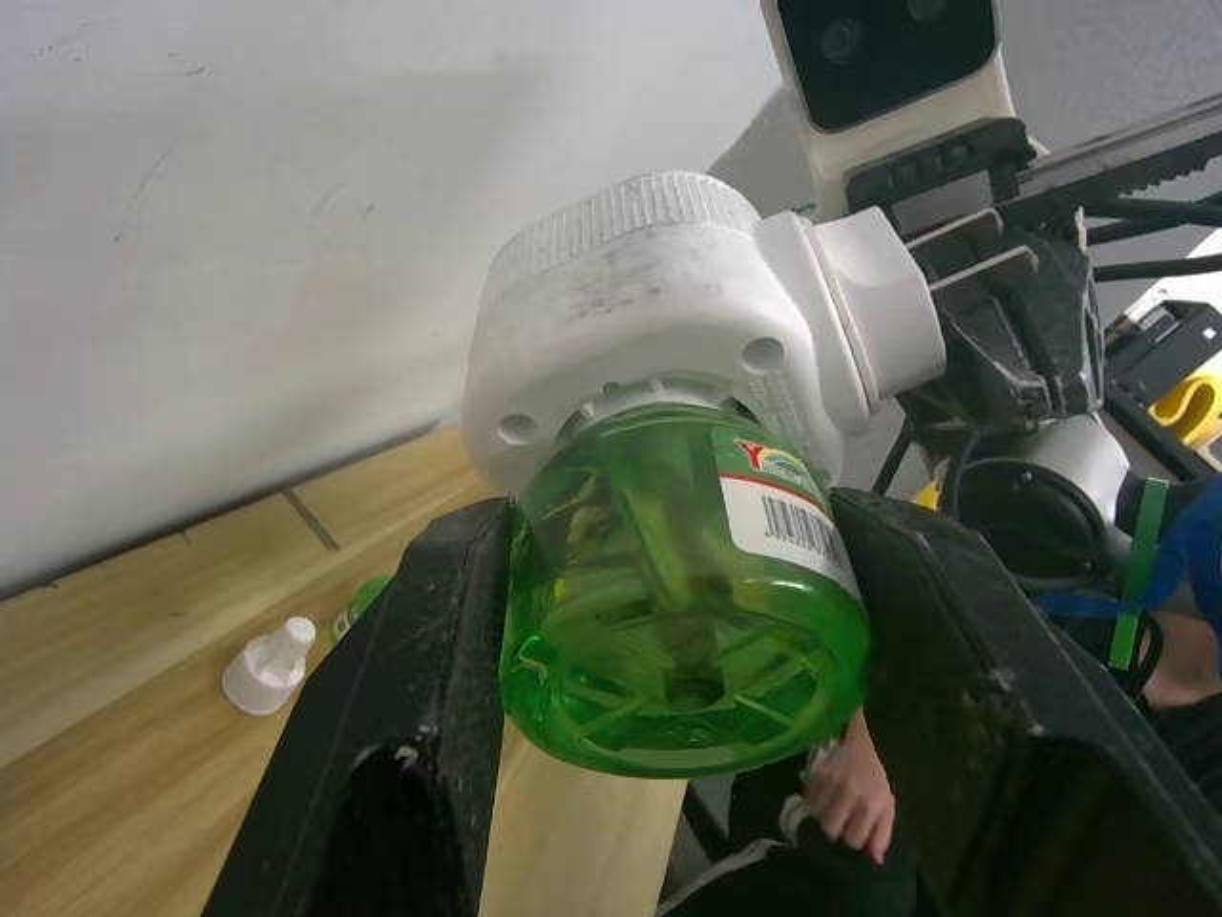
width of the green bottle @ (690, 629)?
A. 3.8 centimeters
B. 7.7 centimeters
A. 3.8 centimeters
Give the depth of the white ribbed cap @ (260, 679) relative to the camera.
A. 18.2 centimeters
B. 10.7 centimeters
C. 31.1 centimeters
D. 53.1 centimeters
C. 31.1 centimeters
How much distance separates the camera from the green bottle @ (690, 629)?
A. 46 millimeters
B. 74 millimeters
B. 74 millimeters
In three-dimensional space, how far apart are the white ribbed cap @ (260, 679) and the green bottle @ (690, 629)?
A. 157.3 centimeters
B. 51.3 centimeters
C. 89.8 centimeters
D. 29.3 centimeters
D. 29.3 centimeters
